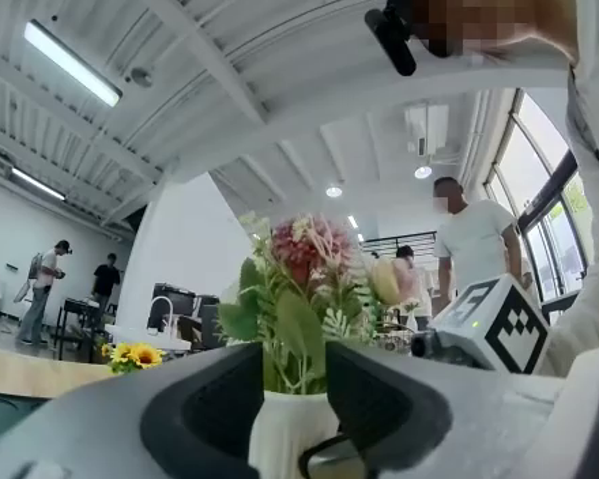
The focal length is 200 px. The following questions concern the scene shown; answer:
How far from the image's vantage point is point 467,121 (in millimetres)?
3833

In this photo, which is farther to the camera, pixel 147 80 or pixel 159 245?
pixel 159 245

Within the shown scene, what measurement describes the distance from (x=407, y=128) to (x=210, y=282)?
225.48 inches

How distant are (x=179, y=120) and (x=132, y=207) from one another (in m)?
2.235

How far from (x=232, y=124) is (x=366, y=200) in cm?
552.3

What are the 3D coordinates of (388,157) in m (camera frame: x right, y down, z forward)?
(2.650, -2.449, 5.604)

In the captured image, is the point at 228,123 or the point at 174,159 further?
the point at 174,159

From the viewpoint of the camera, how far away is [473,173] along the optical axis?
16.176 feet

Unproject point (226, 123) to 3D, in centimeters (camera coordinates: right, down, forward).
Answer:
(-77.1, -124.8, 194.9)

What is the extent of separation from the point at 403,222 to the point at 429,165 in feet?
6.482

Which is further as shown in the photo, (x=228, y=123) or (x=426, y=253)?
(x=426, y=253)

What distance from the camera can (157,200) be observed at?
231.9 cm

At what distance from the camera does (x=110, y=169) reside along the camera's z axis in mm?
2448

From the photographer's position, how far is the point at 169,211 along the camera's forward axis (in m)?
2.425

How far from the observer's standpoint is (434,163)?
5.497 metres

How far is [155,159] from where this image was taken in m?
2.407

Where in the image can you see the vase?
(293, 468)

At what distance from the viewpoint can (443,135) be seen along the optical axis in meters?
4.417
